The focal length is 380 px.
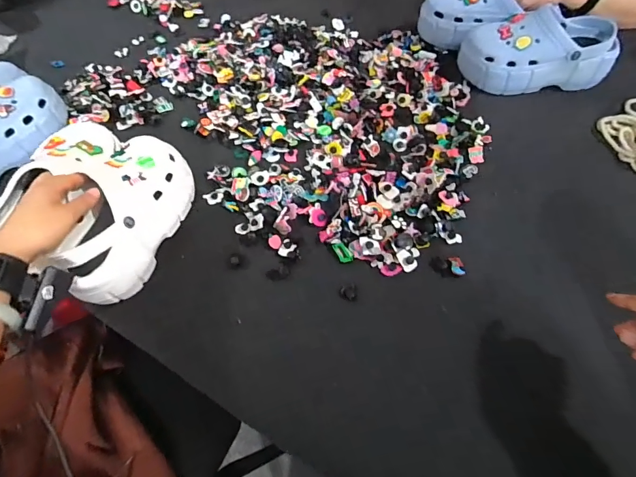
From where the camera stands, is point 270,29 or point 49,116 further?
point 270,29

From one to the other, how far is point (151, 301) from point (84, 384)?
0.373m

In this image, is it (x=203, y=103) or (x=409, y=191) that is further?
(x=203, y=103)

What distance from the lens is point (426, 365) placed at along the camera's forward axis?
469mm

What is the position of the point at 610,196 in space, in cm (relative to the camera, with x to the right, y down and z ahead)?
(44.3, -6.4, 57.6)

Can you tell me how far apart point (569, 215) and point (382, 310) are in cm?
31.0

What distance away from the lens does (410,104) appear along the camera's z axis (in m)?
0.687

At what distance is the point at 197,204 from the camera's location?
60.4 centimetres

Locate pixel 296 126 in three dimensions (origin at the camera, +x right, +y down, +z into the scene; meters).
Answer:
(-0.038, -0.200, 0.679)

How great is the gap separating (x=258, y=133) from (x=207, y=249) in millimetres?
233

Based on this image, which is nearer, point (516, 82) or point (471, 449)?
point (471, 449)

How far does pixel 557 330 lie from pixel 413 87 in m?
0.459

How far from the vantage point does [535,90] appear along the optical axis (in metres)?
0.663

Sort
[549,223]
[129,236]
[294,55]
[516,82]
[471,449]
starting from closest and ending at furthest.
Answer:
1. [471,449]
2. [129,236]
3. [549,223]
4. [516,82]
5. [294,55]

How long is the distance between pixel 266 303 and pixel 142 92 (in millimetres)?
525

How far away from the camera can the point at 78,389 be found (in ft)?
2.433

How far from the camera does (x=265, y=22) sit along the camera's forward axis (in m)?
0.835

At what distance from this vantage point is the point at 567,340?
1.549ft

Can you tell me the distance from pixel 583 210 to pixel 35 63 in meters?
1.102

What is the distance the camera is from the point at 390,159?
615 mm

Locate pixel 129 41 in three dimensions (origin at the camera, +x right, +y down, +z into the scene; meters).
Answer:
(-0.427, -0.446, 0.861)

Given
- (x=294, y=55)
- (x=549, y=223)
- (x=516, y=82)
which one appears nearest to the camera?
(x=549, y=223)

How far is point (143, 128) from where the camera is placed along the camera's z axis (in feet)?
2.327
